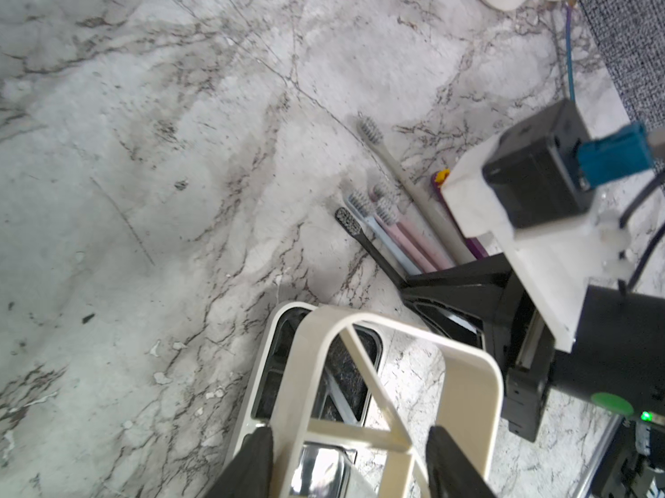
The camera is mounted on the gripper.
tool tip to the toothbrush at (447, 232), in tool frame
Use a full sentence. The TCP reaches the toothbrush at (447, 232) after a tool-frame translation of 8.3 cm to the right, 0.5 cm up and 16.8 cm forward.
